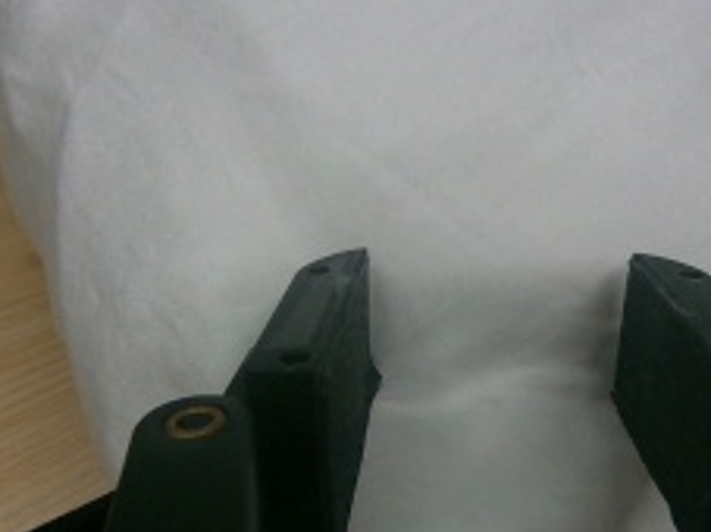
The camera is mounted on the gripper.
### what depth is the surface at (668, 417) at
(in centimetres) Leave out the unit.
8.3

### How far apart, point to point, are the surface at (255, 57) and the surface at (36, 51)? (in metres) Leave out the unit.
0.049

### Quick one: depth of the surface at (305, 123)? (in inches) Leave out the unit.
5.0

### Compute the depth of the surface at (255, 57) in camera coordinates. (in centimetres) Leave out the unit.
13.4

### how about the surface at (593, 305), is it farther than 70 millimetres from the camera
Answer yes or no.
Yes

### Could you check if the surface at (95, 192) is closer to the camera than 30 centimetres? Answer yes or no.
Yes

